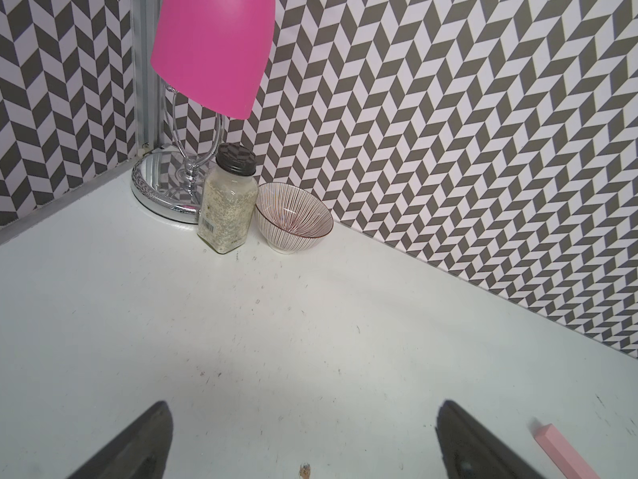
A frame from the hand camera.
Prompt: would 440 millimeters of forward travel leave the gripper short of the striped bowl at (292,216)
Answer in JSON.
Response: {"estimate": false}

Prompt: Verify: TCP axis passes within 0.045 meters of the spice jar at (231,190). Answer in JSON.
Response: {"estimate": false}

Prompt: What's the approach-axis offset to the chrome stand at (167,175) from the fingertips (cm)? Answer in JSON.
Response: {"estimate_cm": 33.7}

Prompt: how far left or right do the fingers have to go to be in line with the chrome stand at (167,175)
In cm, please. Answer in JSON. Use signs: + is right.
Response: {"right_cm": -18.4}

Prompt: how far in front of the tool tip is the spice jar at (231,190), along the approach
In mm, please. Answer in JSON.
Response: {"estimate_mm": 228}

